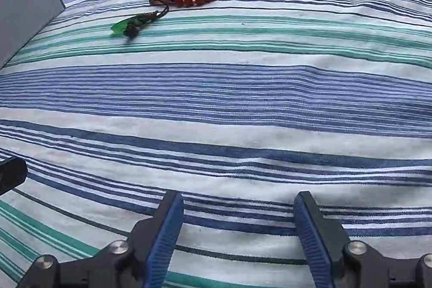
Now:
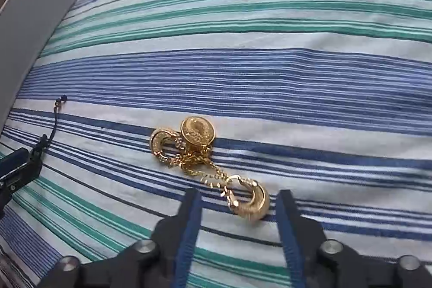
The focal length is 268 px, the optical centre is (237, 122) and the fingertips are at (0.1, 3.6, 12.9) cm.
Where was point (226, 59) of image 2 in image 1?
[229, 73]
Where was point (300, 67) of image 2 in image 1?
[308, 82]
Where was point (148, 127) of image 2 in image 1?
[133, 136]
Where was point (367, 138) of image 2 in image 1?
[384, 142]
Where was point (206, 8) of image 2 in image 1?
[204, 29]
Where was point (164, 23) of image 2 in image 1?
[156, 39]
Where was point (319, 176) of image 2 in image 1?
[345, 180]
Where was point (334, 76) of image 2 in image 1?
[342, 90]
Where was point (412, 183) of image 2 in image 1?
out of view
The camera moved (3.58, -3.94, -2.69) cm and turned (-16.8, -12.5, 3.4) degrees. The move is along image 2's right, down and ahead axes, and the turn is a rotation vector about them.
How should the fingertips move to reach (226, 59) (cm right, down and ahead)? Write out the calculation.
In image 1: (229, 73)
Lens distortion: small
Corrected for the turn = (229, 73) rotated by (16.8, 12.5, -3.4) degrees = (285, -19)
Shift in y = -19 - 59 = -78 px
Pixels from centre = -19 - 122 = -141 px
Depth = (focal length × move down - pixels from centre × move ahead) / shift = (268 × (-3.94) - (-141) × (-2.69)) / (-78) = (-1055.92 - 379.29) / (-78) = -1435.21 / (-78) = 18.4 cm
Right of the camera = (x - centre x) × depth / focal length = (226 - 237) × 18.4 / 268 = -0.8 cm
Down from the camera = (y - centre y) × depth / focal length = (59 - 122) × 18.4 / 268 = -4.3 cm
From the fingertips = (right, down, depth) - fingertips = (-0.8, -4.3, 18.4) - (0.1, 3.6, 12.9) = (-0.9, -7.9, 5.5) cm
Is that point where the fingertips would close? no
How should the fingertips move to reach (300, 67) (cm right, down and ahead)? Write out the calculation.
In image 1: (308, 82)
Lens distortion: small
Corrected for the turn = (308, 82) rotated by (16.8, 12.5, -3.4) degrees = (382, -20)
Shift in y = -20 - 67 = -87 px
Pixels from centre = -20 - 122 = -142 px
Depth = (focal length × move down - pixels from centre × move ahead) / shift = (268 × (-3.94) - (-142) × (-2.69)) / (-87) = (-1055.92 - 381.98) / (-87) = -1437.9 / (-87) = 16.5 cm
Right of the camera ≈ 4.0 cm
Down from the camera ≈ -3.6 cm
From the fingertips = (right, down, depth) - fingertips = (4.0, -3.6, 16.5) - (0.1, 3.6, 12.9) = (3.9, -7.2, 3.6) cm
Is that point where the fingertips would close? no
